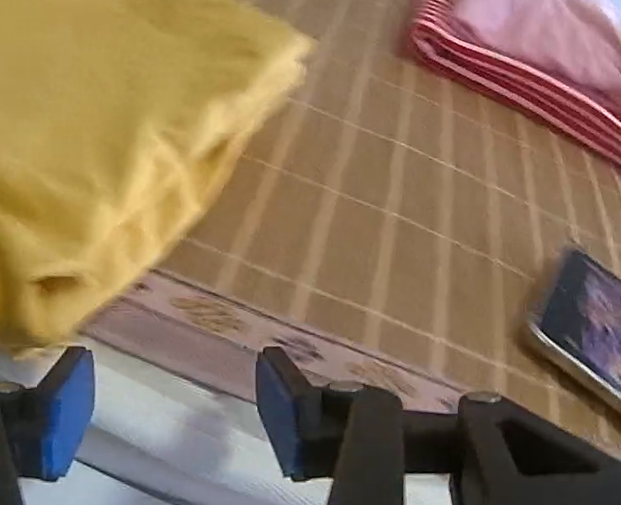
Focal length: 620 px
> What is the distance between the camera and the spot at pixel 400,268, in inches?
9.6 in.
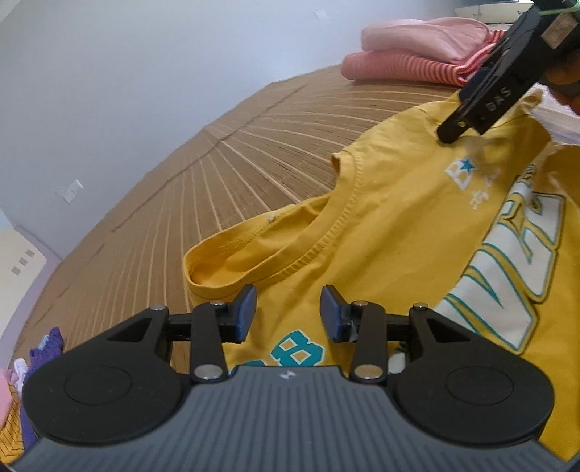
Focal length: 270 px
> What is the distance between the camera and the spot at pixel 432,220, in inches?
5.9 in.
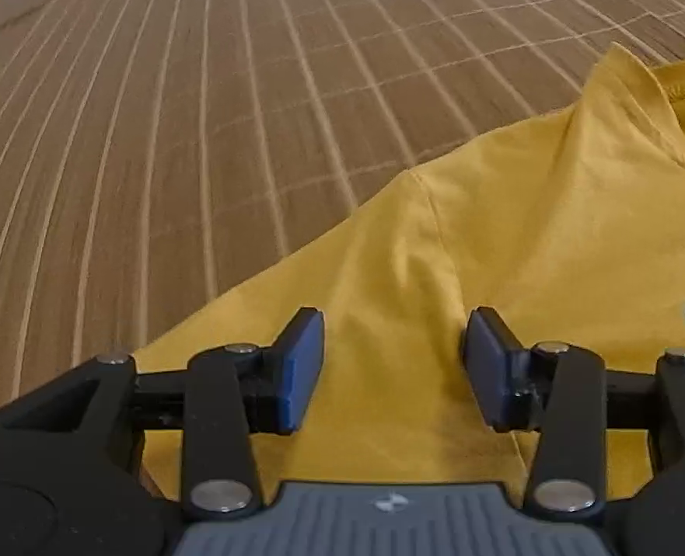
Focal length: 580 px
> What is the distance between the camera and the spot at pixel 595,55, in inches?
9.7 in.
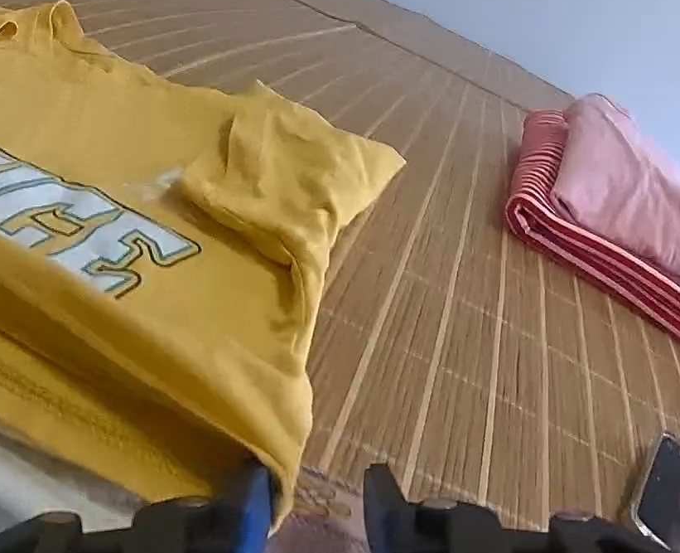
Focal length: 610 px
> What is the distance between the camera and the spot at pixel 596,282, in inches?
14.4 in.
